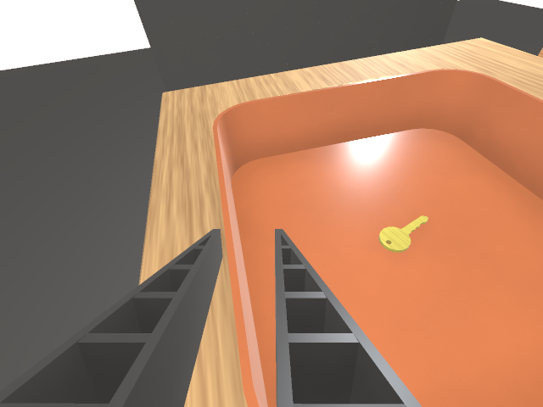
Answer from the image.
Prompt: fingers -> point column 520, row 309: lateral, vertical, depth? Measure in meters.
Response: 0.170 to the right; 0.074 down; 0.045 forward

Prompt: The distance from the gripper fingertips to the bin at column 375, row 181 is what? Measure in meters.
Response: 0.202

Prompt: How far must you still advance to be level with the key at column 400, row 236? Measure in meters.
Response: 0.100

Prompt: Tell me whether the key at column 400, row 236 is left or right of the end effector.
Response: right

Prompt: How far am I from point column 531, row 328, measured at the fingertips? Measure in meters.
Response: 0.189

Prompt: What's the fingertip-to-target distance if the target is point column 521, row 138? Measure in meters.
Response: 0.280

